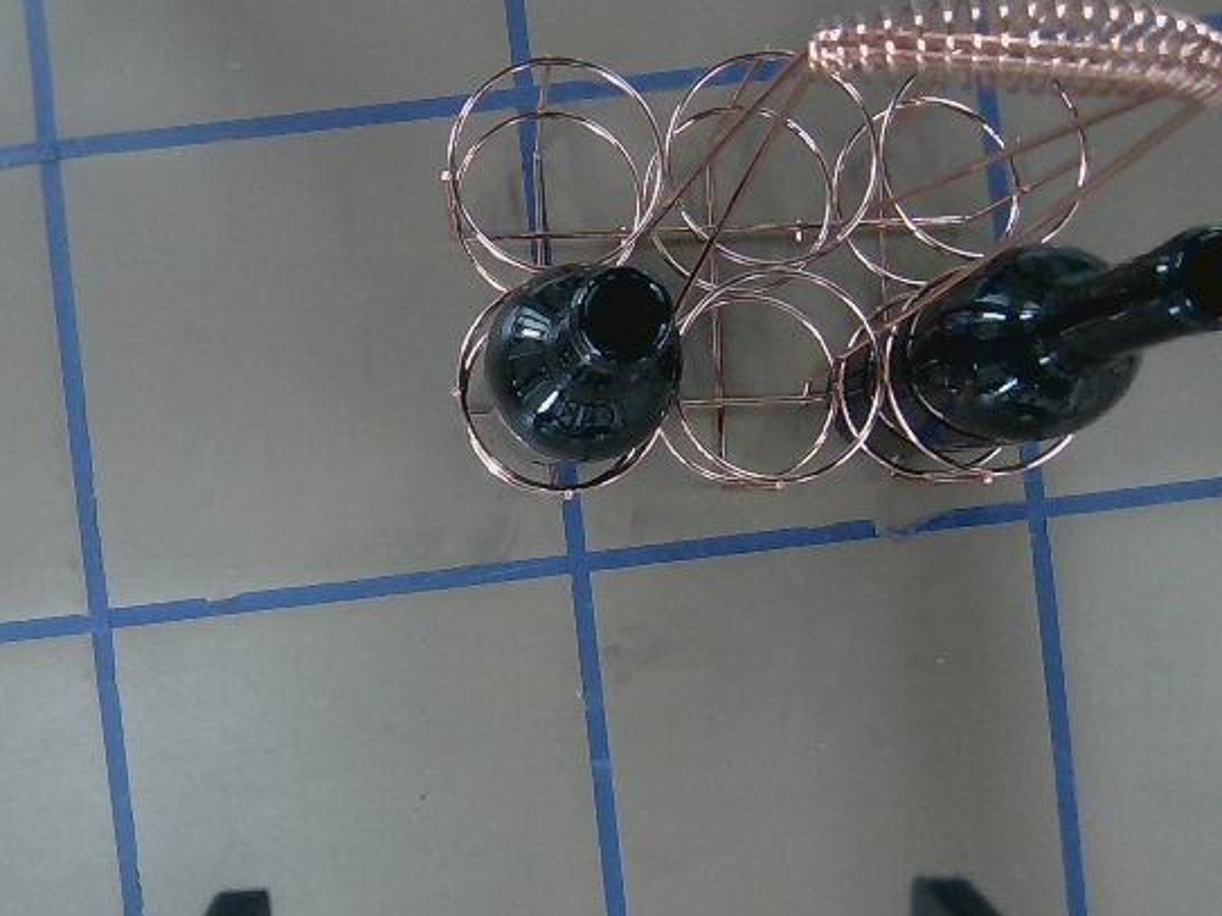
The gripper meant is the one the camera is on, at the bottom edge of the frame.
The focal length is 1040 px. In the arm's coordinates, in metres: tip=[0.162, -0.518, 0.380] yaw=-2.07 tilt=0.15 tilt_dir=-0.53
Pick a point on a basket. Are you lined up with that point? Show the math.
Basket: pixel (773, 185)
Where the gripper would land: (531, 681)
Error right in the picture ≈ 0.127 m
Error up in the picture ≈ 0.248 m
Picture right, in the arm's axes = (cos(yaw), sin(yaw)) = (cos(-2.07), sin(-2.07)) = (-0.479, -0.878)
Picture up, in the arm's axes = (-sin(yaw), cos(yaw)) = (0.878, -0.479)
Move = error right × picture right + error up × picture up = 0.127 × (-0.479, -0.878) + 0.248 × (0.878, -0.479) = (0.157, -0.230) m
New position = tip + move = (0.162, -0.518) + (0.157, -0.230) = (0.319, -0.748) m
Length of the move = √(0.157² + (-0.230)²) = 0.278 m
Lined up (within 0.02 m)? 0.278 ≥ 0.02, so no
